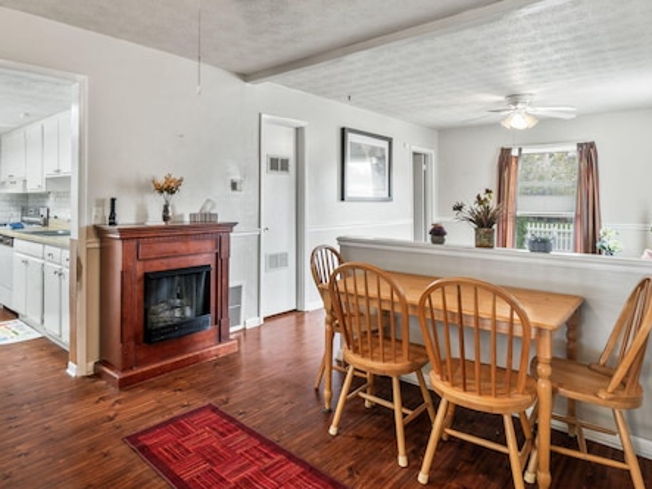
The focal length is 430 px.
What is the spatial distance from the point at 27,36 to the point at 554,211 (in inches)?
270

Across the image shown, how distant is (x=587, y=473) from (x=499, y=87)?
12.5ft

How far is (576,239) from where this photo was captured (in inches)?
260

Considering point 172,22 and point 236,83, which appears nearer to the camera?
point 172,22

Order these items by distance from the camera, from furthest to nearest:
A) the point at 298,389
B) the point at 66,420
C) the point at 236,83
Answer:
the point at 236,83
the point at 298,389
the point at 66,420

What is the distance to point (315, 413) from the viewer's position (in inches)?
107

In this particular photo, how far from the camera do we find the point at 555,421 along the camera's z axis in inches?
106

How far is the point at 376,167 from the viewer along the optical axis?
6141 mm

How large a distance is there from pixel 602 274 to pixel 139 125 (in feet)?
10.9

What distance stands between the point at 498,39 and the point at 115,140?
9.96 ft

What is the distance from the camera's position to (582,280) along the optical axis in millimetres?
2600

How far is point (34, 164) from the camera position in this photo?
5.04 meters

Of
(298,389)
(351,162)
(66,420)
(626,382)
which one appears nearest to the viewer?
(626,382)

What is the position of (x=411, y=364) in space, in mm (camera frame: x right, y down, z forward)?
(437, 629, 2353)

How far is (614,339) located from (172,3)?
122 inches

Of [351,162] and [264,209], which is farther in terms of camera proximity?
[351,162]

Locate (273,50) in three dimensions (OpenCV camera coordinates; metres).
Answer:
(-0.45, -1.61, 3.51)

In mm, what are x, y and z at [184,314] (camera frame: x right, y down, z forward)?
(-1178, 575, 3468)

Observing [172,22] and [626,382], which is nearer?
[626,382]

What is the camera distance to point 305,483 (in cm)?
204

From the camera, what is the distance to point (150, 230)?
10.1 feet

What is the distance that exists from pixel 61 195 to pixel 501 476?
18.1 ft

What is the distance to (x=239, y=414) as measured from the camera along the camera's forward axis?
8.69ft
